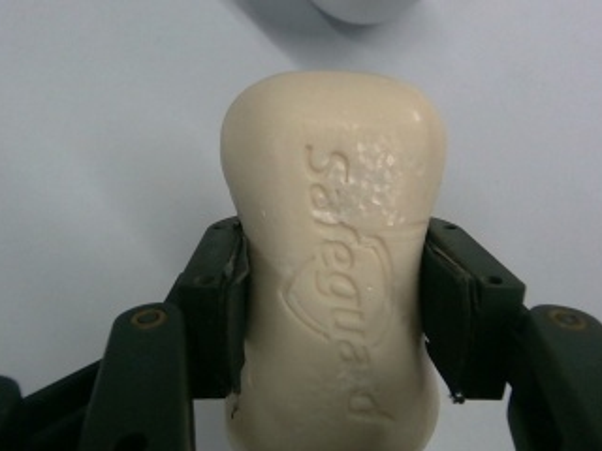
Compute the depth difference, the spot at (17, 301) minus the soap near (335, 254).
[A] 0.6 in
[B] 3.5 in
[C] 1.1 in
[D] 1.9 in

B

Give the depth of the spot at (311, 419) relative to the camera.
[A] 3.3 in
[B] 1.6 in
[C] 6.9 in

A

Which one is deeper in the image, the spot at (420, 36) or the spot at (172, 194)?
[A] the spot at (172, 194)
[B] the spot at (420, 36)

B

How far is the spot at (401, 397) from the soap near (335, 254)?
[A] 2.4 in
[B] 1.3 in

B

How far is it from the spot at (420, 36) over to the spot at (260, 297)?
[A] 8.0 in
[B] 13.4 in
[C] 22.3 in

A

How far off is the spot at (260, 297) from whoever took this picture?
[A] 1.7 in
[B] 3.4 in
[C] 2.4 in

B

